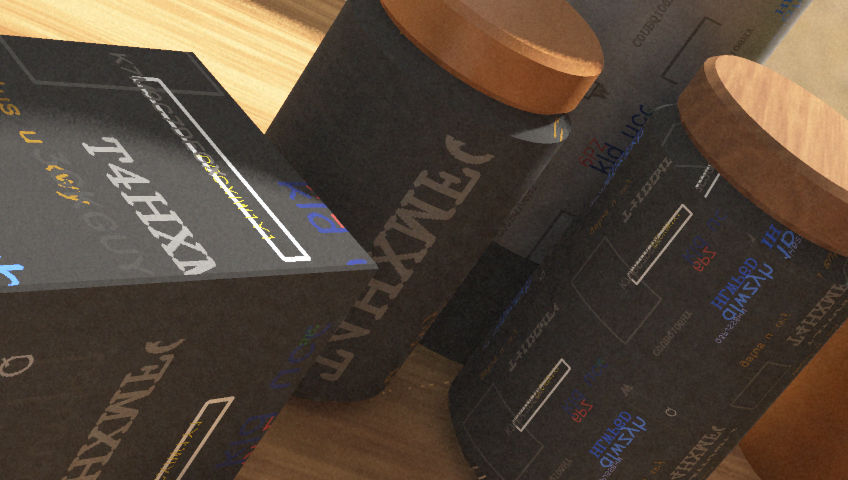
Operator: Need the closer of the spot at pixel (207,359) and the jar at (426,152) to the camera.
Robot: The nearer one is the spot at pixel (207,359).
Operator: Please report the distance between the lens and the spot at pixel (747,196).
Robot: 0.369 m from the camera.
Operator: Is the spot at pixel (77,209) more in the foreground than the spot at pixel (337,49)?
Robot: Yes.
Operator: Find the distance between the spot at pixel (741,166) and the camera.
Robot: Depth: 0.367 m.
